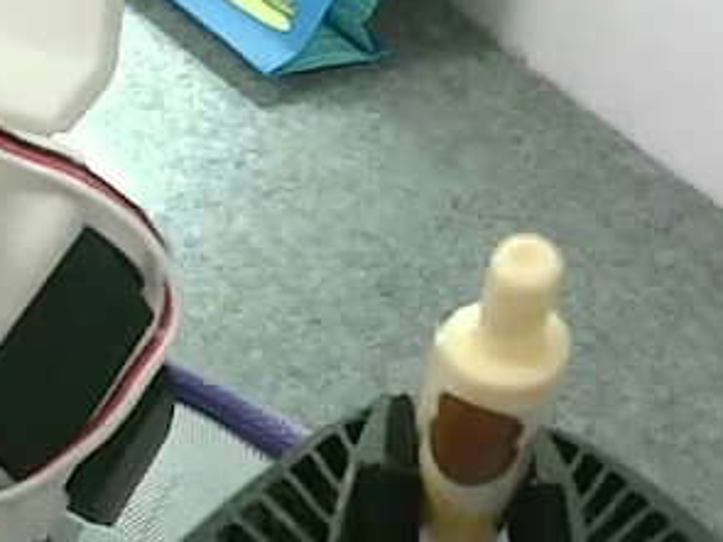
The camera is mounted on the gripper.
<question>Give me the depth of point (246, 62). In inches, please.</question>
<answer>~22.7 inches</answer>
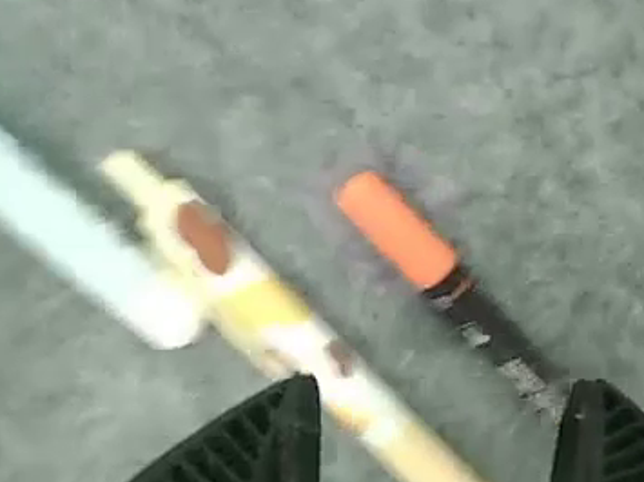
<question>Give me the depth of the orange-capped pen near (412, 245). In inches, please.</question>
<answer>~7.0 inches</answer>
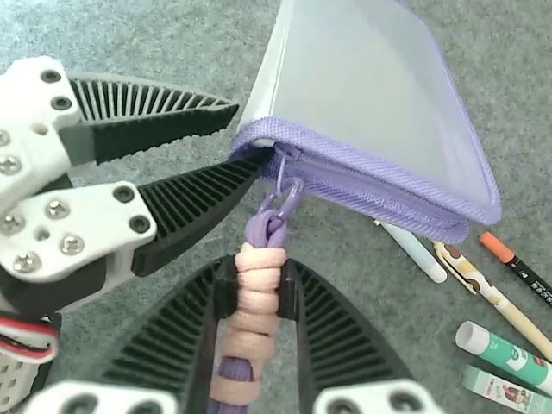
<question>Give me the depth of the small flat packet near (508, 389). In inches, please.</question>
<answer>~10.9 inches</answer>
